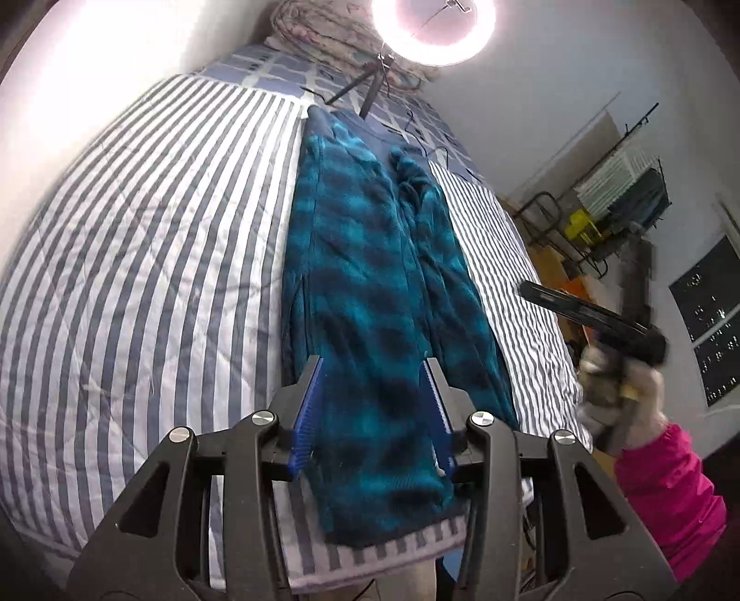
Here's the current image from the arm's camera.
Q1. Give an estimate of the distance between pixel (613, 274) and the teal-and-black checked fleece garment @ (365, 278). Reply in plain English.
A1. It's about 379.4 cm.

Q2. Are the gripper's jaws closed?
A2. No, they're open.

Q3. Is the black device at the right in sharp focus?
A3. No, it looks blurry, as if from motion.

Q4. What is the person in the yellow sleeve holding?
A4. The sleeve is bright pink, not yellow, and the hand is holding a black device.

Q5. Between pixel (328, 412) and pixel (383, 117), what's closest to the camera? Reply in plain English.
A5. Pixel (328, 412) is closer to the camera.

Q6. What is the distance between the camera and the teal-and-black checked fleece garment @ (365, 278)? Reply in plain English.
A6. Approximately 29.7 cm.

